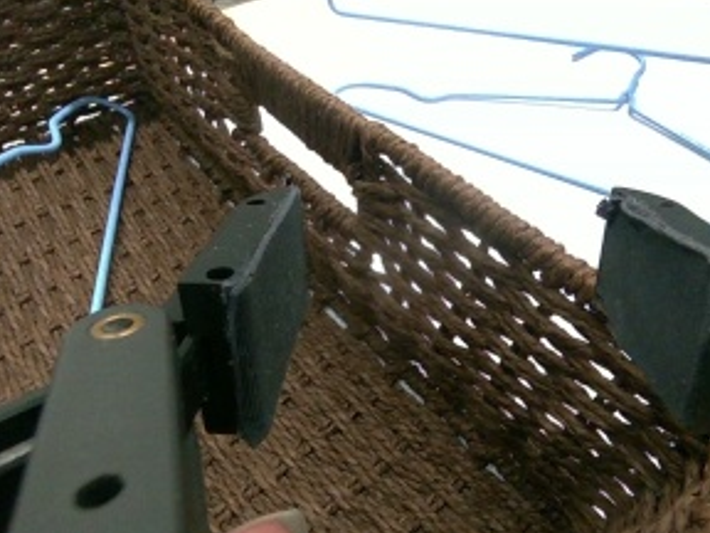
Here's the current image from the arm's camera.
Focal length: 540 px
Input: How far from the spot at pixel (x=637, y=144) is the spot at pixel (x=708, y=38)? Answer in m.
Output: 0.200
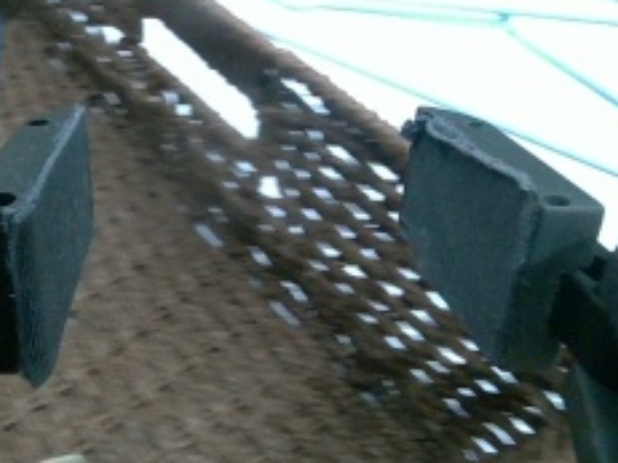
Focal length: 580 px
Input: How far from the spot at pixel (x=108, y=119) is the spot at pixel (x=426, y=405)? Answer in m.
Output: 0.212
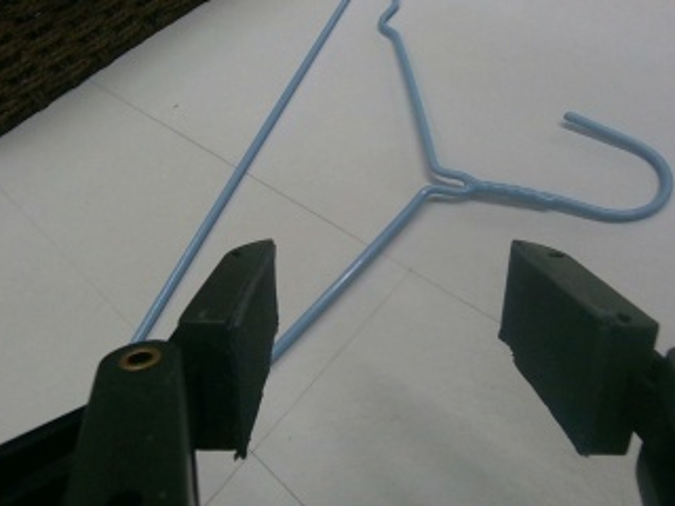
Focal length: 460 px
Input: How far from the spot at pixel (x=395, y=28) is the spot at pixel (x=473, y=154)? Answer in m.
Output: 0.129
